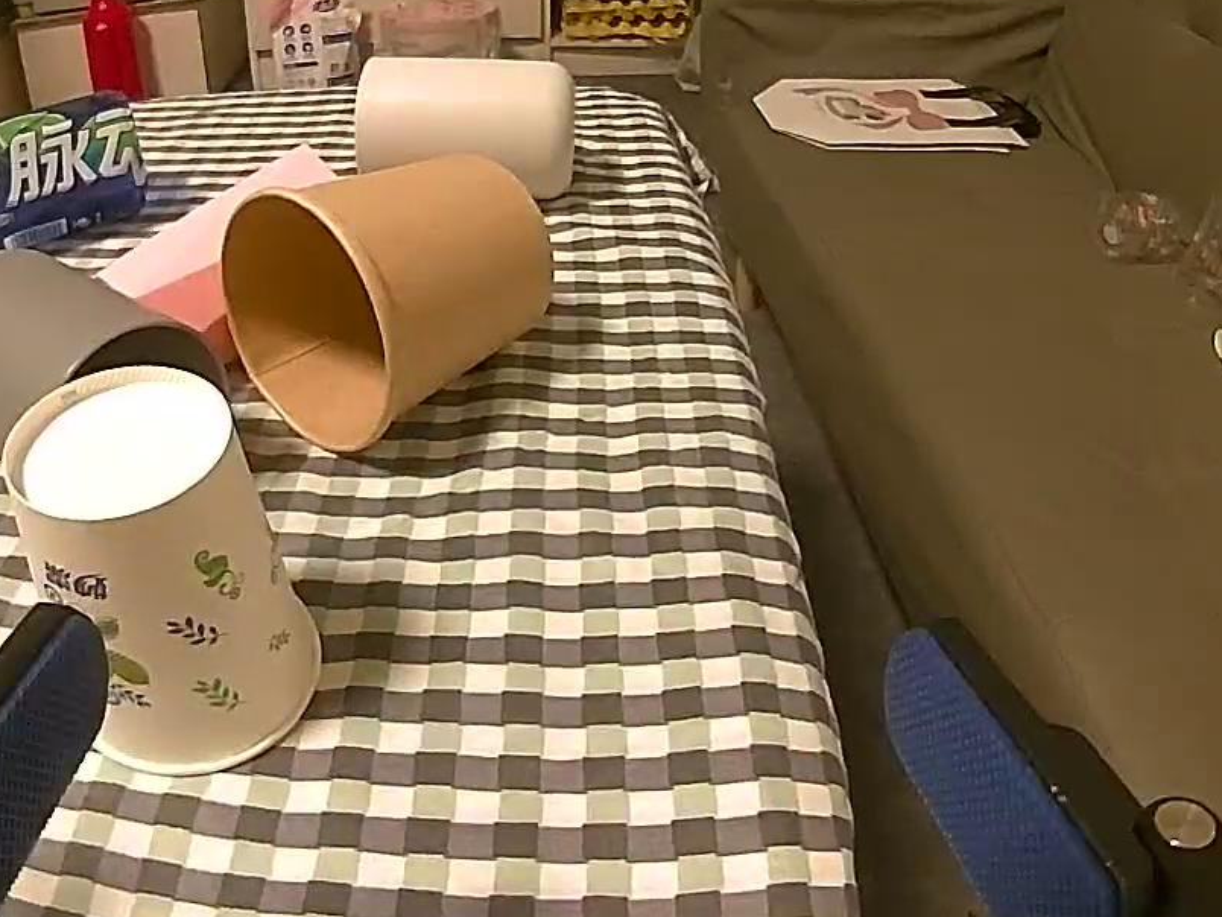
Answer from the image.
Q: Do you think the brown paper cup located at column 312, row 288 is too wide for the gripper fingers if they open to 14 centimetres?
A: No
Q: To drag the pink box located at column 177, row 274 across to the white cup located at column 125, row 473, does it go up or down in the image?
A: Down
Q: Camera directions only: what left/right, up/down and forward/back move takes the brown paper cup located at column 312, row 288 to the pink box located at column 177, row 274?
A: 4.4 centimetres to the left, 0.4 centimetres up, 2.5 centimetres back
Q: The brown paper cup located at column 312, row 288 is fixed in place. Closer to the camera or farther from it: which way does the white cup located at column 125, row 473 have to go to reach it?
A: Farther
